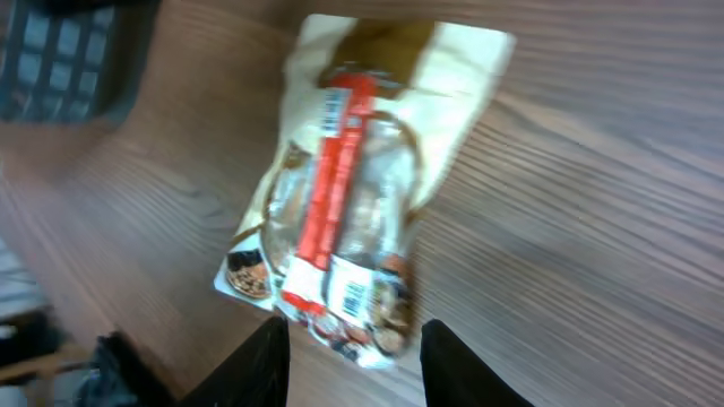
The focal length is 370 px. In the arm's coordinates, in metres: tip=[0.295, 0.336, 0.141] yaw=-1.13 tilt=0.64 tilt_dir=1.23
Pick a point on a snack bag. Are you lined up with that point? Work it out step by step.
Snack bag: pixel (390, 79)
Spot straight below the gripper: (472, 260)
Gap right in the picture ≈ -0.046 m
Gap up in the picture ≈ 0.111 m
Picture right, in the arm's axes = (cos(yaw), sin(yaw)) = (cos(-1.13), sin(-1.13)) = (0.427, -0.904)
Picture up, in the arm's axes = (-sin(yaw), cos(yaw)) = (0.904, 0.427)
Move = gap right · picture right + gap up · picture up = -0.046 · (0.427, -0.904) + 0.111 · (0.904, 0.427) = (0.081, 0.089) m
Target = tip + move = (0.295, 0.336) + (0.081, 0.089) = (0.376, 0.425) m
Distance to move = √(0.081² + 0.089²) = 0.120 m
Lined up (within 0.02 m)? 0.120 ≥ 0.02, so no
